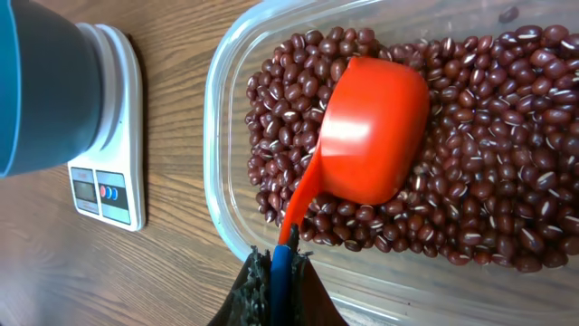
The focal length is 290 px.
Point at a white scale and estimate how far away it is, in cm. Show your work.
Position in the image: (105, 170)
Edges: (102, 26), (107, 222)
Size in the image = sqrt((107 - 102)**2 + (222 - 26)**2) = 196 px
Physical size ~ 21.1 cm
Depth = focal length * physical size / size in the image = 290 * 21.1 / 196 = 31.2 cm
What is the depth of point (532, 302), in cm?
13.1
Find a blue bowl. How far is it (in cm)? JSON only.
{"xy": [51, 87], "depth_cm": 22.9}
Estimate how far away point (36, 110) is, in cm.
22.4
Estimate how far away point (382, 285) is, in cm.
17.0
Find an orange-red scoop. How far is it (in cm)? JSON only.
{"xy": [376, 111], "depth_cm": 10.4}
